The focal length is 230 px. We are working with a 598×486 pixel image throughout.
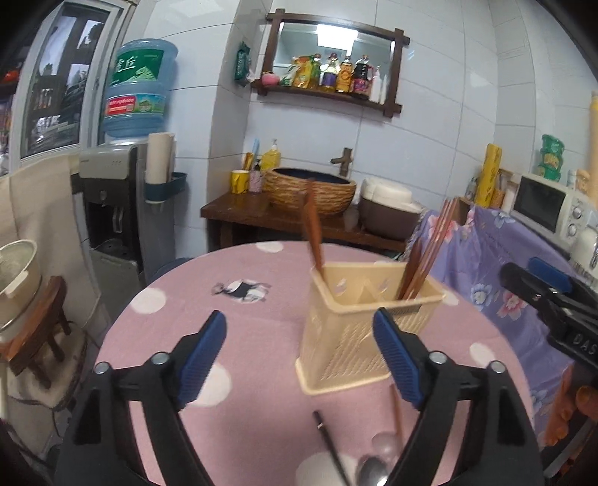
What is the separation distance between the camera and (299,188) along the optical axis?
30.73 inches

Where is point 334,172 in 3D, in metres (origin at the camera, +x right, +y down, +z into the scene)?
(0.185, -0.414, 1.155)

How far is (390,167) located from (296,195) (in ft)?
2.109

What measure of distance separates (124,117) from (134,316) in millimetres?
666

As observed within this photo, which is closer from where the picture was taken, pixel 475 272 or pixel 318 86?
pixel 475 272

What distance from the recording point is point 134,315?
0.975ft

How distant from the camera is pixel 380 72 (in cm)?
88.8

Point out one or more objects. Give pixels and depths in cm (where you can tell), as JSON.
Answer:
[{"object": "cream plastic utensil holder", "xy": [358, 329], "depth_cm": 19.5}, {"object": "microwave", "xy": [545, 206]}, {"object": "dark chopstick", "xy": [329, 445], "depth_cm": 18.2}, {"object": "water dispenser", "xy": [119, 186]}, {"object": "spoon", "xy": [373, 471]}, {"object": "round pink polka-dot table", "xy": [243, 374], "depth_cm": 26.2}]

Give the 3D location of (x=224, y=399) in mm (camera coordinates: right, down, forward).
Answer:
(-89, 177, 221)

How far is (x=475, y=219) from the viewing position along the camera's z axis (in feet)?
3.041

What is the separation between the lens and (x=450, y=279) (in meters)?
0.753

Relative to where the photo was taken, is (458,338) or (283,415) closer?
(283,415)

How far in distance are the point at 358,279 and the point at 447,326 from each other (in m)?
0.307

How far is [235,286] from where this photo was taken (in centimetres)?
42.4

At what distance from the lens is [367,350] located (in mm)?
220

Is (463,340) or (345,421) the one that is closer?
(345,421)

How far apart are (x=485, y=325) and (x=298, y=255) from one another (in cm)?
51.3

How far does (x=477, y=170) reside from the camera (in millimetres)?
1038
